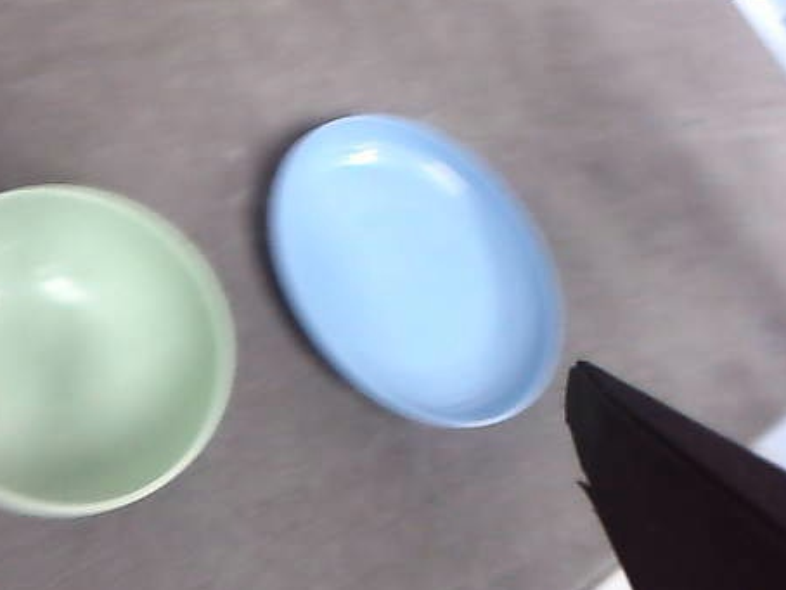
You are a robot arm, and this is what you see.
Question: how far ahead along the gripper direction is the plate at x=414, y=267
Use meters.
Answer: 0.337

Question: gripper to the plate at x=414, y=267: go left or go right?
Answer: right

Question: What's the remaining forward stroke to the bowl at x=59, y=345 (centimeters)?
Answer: 21.3

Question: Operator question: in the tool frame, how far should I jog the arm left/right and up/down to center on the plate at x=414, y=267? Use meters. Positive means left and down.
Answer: (-0.082, 0.139)

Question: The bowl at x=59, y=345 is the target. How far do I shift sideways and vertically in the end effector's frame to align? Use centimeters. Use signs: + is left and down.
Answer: (10.3, 12.0)

